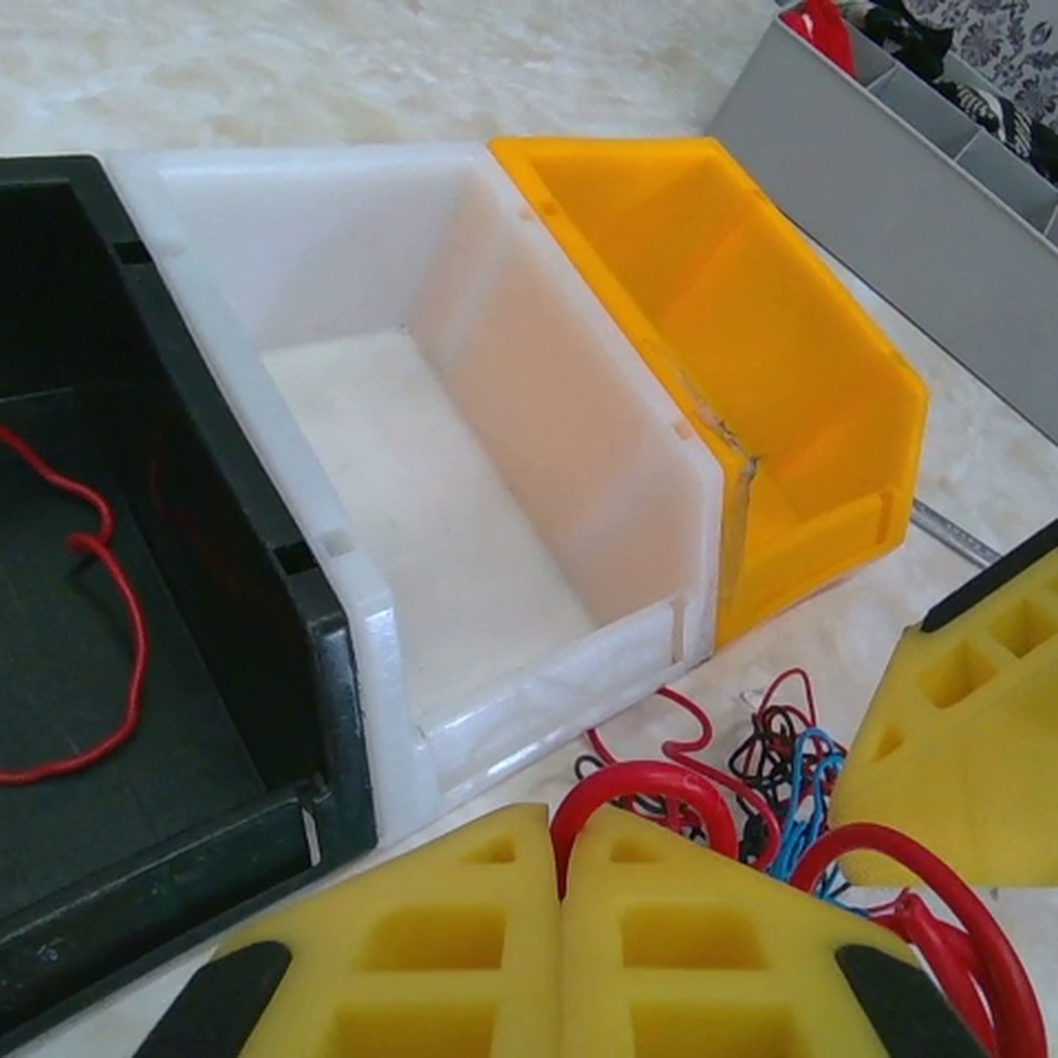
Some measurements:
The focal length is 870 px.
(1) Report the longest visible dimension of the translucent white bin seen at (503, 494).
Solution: 18.4 centimetres
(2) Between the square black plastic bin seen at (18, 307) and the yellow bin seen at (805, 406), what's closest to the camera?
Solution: the square black plastic bin
